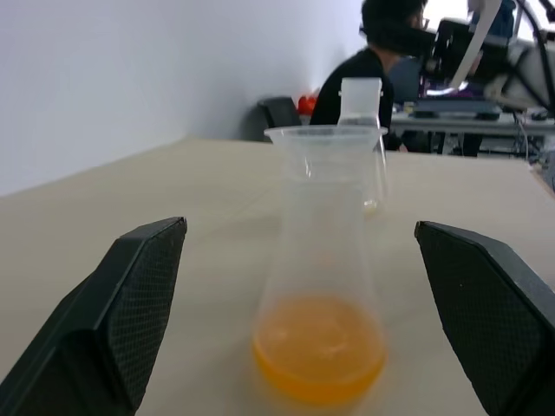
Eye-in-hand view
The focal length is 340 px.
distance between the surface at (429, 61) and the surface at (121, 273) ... 0.368 m
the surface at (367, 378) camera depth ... 0.216 m
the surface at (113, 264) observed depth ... 0.066 m
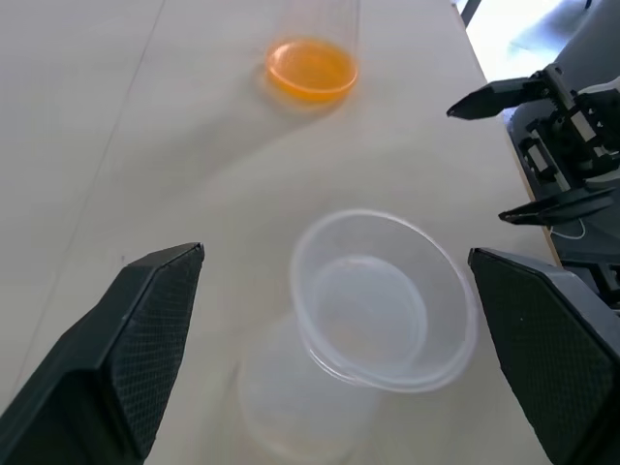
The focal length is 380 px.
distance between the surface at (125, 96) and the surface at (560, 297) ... 0.380 m
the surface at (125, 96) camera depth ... 0.349 m
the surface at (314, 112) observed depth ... 0.371 m
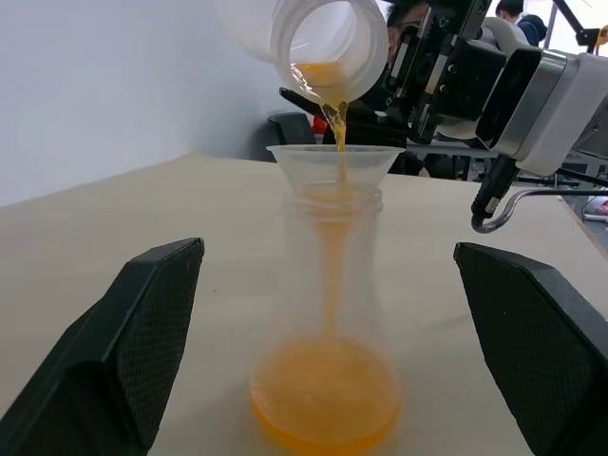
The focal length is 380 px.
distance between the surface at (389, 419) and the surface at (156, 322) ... 0.187 m
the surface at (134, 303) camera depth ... 0.064 m
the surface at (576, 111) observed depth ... 0.155 m
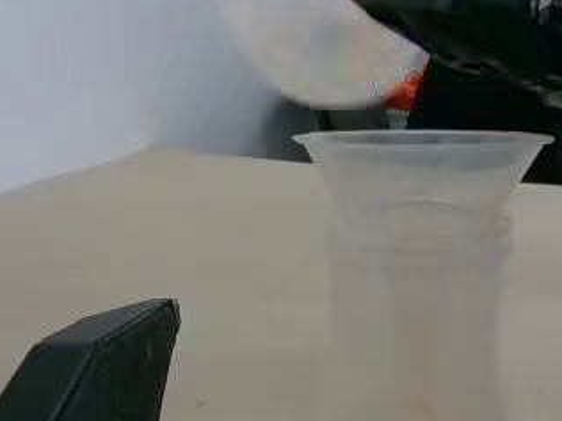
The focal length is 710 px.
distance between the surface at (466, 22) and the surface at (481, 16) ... 0.005 m
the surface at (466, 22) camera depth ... 0.228 m
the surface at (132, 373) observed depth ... 0.084 m
